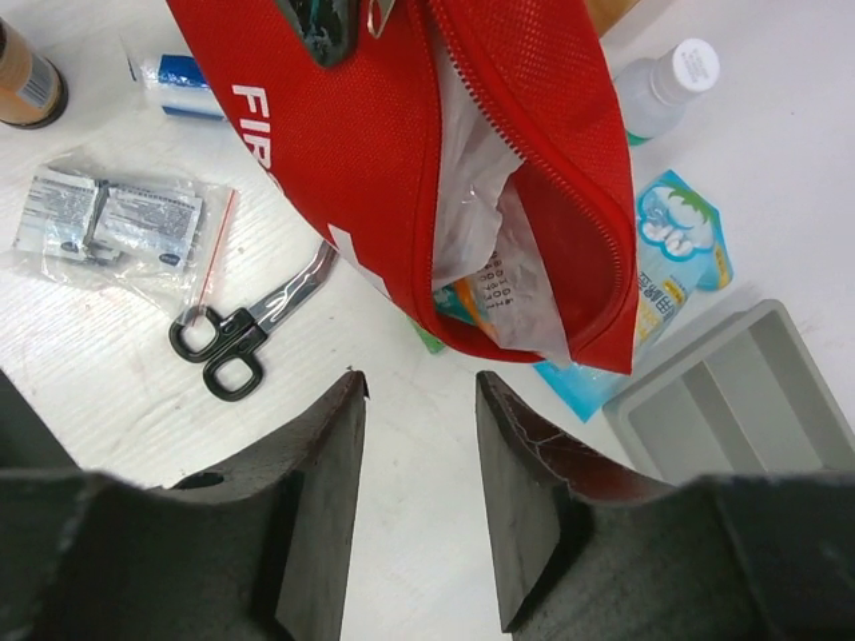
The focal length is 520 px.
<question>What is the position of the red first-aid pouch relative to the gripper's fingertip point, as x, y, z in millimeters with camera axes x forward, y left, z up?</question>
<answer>(-4, 21, 70)</answer>
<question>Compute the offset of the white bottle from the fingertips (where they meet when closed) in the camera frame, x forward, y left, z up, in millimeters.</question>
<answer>(133, -127, 144)</answer>
